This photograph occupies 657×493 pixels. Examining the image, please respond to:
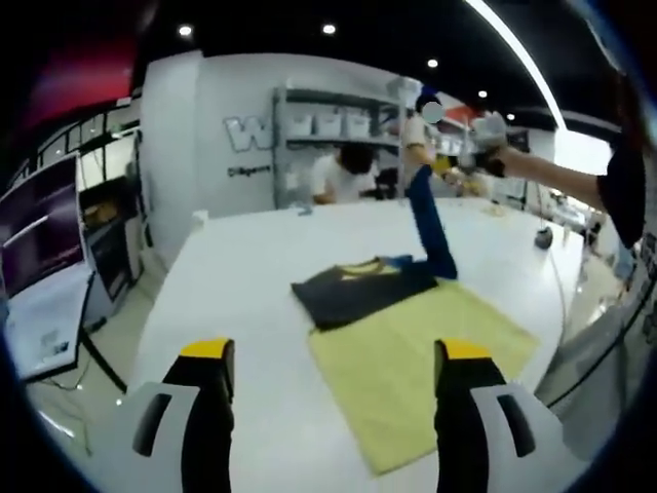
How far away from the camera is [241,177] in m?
2.43

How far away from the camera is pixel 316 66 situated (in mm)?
2235

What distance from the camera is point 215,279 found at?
1.568 ft

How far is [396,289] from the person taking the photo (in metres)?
0.45

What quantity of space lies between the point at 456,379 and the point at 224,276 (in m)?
0.53

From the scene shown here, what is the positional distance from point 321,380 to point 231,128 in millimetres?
2759

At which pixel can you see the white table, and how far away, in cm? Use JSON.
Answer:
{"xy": [236, 298], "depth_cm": 41.6}

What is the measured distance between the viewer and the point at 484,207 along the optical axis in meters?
1.38

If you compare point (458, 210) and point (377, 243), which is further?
point (458, 210)

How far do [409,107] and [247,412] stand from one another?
320.5cm

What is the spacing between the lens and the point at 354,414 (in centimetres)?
20.3

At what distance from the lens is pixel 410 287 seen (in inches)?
17.76

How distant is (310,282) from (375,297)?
14.2 cm

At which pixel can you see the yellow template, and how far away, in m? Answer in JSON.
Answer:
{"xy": [420, 361], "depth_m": 0.272}

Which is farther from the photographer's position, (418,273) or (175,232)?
(175,232)

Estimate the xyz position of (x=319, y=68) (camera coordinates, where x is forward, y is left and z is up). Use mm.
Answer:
(2266, 182, 2459)

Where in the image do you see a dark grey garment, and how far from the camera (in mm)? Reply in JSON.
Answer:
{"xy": [354, 290], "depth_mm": 444}

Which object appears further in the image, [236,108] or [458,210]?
[236,108]

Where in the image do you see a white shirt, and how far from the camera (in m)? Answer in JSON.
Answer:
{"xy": [339, 174], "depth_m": 1.478}

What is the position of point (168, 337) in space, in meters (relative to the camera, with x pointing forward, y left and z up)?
(0.286, 0.295, -0.162)

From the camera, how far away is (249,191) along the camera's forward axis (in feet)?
8.31
